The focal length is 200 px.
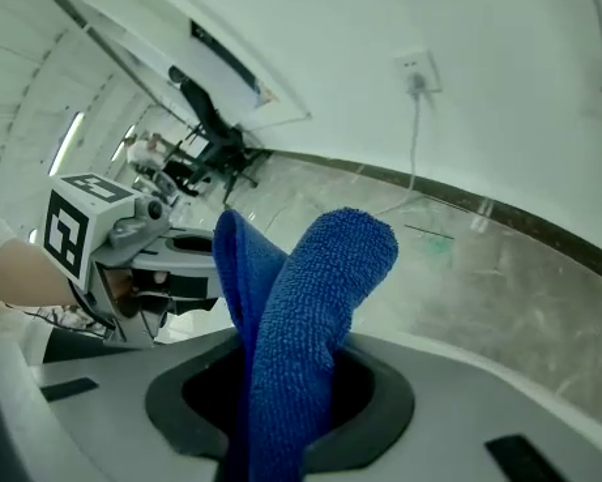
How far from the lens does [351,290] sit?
75mm

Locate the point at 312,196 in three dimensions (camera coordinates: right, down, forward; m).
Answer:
(0.065, -0.238, 1.042)

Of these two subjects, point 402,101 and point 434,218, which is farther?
point 434,218

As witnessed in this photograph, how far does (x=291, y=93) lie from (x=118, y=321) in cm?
88.0

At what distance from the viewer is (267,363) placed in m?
0.062

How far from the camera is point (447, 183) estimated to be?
495 mm

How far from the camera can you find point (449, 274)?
47.7 cm

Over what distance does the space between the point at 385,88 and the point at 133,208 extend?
558 millimetres

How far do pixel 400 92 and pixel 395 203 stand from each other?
40.0 centimetres

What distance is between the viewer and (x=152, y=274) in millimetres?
128

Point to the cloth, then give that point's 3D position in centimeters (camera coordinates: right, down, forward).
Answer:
(304,331), at (0.2, 3.0, 6.4)

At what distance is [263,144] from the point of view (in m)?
1.616

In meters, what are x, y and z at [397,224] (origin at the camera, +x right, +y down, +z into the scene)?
(0.337, -0.057, 0.654)

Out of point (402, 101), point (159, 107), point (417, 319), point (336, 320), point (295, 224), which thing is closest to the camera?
point (336, 320)

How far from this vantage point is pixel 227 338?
0.275 feet

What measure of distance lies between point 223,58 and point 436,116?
1.404 metres

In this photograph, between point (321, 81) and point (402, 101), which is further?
point (321, 81)

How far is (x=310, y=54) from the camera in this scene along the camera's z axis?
1.417ft
